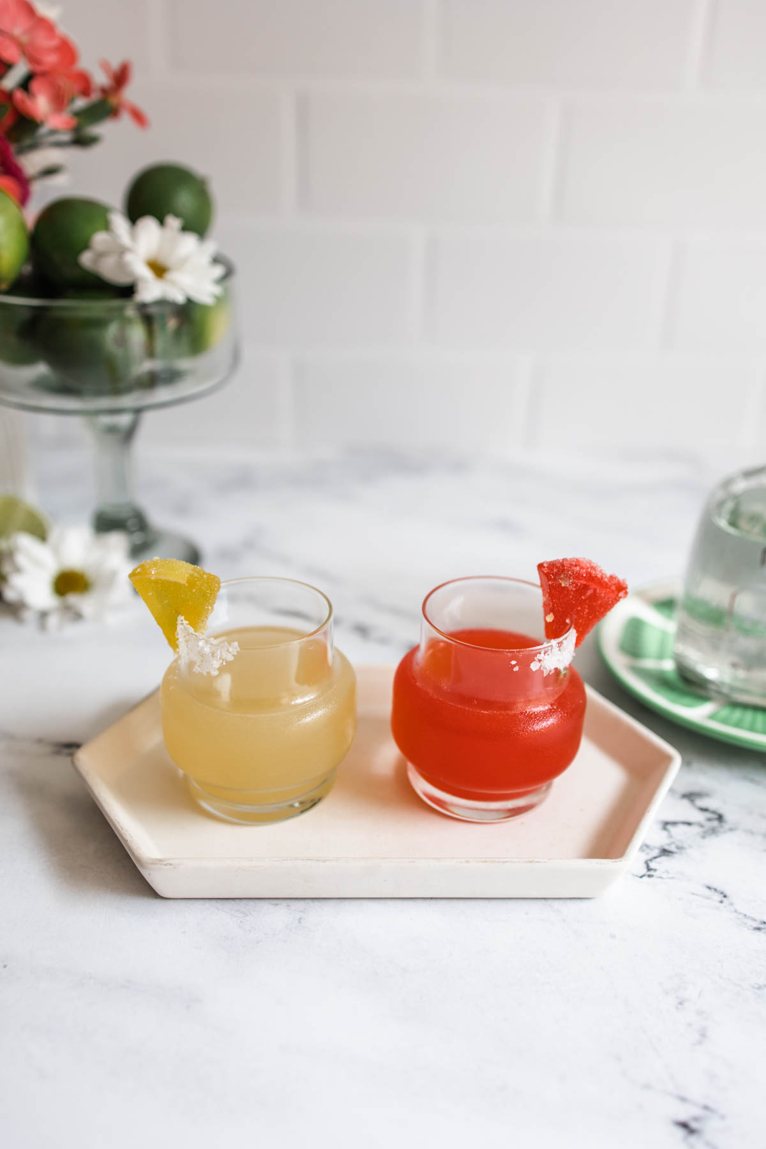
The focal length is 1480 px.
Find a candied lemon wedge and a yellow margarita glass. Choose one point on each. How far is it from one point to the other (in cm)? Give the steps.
Candied lemon wedge: at (176, 594), depth ≈ 59.2 cm
Yellow margarita glass: at (255, 695), depth ≈ 60.3 cm
Difference in the image plane ≈ 5.2 cm
Depth difference = 60.3 − 59.2 = 1.1 cm
Distance = √(difference in the image plane² + depth difference²) = √(5.2² + 1.1²) = 5.3 cm
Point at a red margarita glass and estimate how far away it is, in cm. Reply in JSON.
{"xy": [486, 701], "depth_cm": 60.2}
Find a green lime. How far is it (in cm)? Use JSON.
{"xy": [93, 346], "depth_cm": 73.0}
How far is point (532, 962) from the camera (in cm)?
57.0
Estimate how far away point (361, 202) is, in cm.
95.3
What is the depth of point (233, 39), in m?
0.899
